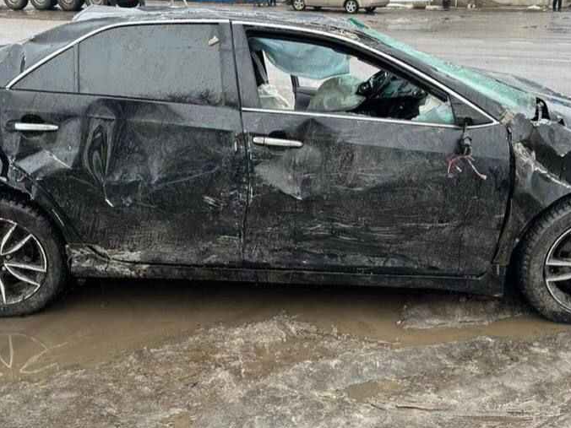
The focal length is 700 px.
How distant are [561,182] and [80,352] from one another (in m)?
2.56

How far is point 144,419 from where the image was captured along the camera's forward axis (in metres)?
3.05

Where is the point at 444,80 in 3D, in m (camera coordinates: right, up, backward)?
(0.82, 0.69, -3.59)

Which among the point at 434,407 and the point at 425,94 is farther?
the point at 425,94

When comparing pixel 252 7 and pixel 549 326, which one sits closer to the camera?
pixel 549 326

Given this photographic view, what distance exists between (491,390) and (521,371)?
0.24 m

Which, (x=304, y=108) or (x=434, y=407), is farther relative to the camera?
(x=304, y=108)

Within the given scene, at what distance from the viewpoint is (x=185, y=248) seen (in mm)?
3690

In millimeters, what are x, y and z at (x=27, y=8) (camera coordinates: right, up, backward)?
(-11526, 9208, -30925)

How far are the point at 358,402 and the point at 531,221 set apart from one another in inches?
51.3

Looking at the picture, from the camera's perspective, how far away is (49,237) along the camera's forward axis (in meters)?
3.73

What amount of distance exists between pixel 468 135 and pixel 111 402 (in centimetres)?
211

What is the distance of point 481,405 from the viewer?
3.17 m

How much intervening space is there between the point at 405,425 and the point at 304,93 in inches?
80.1

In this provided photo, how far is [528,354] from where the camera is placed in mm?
3553

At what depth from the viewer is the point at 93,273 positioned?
12.5 ft

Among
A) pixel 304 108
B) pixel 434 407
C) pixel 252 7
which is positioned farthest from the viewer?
pixel 252 7

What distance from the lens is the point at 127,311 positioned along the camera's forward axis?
397cm

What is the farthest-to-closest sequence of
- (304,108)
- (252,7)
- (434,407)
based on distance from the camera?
1. (252,7)
2. (304,108)
3. (434,407)

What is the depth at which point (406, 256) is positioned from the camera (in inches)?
143

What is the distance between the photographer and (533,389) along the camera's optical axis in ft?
10.8

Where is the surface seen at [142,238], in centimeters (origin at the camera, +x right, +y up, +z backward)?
(-75, -13, -370)

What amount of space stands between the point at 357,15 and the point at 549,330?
2638cm
